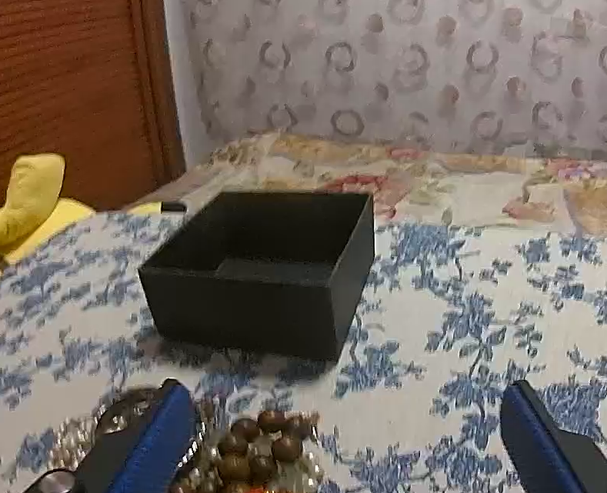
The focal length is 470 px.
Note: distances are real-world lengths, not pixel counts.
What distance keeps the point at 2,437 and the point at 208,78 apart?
231.0cm

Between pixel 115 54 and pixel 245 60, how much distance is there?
1.088 metres

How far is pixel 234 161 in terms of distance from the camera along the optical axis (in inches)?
57.51

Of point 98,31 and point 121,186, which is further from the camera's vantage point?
point 121,186

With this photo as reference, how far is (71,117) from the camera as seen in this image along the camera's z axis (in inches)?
43.20

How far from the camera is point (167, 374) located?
283 mm

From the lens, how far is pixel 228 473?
0.586 feet

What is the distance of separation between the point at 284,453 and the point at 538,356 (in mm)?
165

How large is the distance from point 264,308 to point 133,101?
4.154 feet

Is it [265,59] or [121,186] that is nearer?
[121,186]

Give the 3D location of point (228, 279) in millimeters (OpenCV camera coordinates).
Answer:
(-43, 19, 269)

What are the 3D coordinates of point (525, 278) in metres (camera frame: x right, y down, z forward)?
(0.167, 0.024, 0.329)

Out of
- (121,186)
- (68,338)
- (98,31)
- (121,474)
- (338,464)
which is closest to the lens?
(121,474)

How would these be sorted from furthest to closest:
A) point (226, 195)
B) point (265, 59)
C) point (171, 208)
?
point (265, 59)
point (171, 208)
point (226, 195)

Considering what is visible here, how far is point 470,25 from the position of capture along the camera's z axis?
1.836 metres

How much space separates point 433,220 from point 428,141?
3.869 ft

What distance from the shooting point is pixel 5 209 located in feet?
2.149

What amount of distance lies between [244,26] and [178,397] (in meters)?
2.328

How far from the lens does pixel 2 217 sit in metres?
0.646

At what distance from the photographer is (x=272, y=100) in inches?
89.53

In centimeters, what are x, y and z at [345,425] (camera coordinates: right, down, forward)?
(2.1, 9.3, 23.4)

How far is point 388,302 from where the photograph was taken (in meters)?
0.326

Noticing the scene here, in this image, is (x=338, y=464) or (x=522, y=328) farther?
(x=522, y=328)
